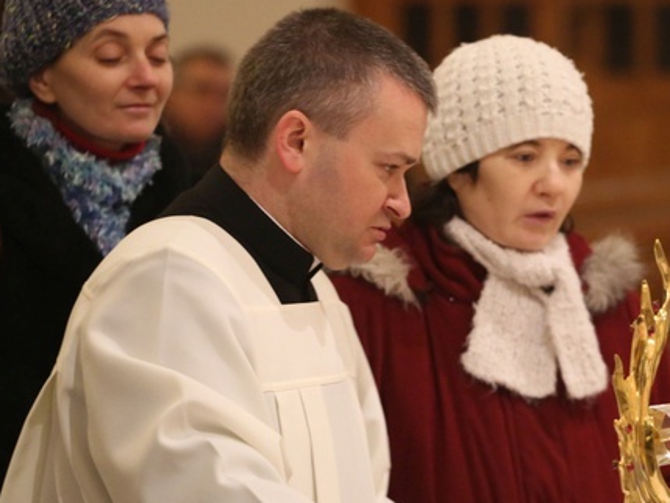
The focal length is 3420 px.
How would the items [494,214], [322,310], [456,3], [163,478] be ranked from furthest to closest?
[456,3]
[494,214]
[322,310]
[163,478]

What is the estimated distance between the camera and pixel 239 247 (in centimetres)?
420

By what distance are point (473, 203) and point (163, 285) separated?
144 cm

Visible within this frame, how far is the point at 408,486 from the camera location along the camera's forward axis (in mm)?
5080

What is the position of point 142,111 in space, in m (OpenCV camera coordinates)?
(-0.29, -0.21, 5.25)

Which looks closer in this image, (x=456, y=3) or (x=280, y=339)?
(x=280, y=339)

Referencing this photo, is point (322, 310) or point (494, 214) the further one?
point (494, 214)

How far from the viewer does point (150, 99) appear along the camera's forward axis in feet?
17.2

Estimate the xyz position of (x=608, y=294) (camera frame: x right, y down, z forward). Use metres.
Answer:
(0.43, 0.07, 5.35)

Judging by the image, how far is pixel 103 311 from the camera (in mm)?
3940

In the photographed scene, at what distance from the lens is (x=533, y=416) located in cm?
520

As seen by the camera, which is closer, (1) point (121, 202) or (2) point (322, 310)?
(2) point (322, 310)

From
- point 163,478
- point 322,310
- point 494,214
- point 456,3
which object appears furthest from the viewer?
point 456,3

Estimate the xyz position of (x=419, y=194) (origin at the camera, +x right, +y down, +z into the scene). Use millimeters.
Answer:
(135, -92, 5487)

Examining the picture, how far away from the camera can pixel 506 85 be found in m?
5.23

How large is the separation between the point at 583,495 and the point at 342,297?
48 centimetres

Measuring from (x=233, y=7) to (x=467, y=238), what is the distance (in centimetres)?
1372

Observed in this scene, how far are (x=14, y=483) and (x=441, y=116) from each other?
4.44 ft

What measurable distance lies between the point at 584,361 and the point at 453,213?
362 mm

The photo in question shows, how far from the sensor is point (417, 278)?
527cm

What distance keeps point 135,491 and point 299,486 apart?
441mm

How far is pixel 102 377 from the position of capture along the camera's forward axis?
3.85 metres

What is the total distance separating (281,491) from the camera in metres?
3.79
